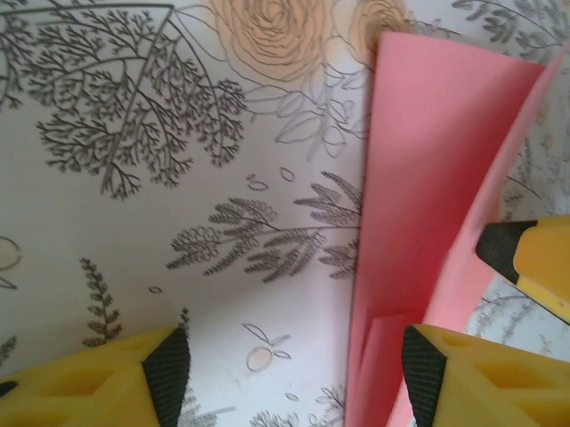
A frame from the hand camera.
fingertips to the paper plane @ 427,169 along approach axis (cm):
6
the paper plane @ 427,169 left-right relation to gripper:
right
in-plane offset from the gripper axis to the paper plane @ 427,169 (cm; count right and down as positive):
5, -3
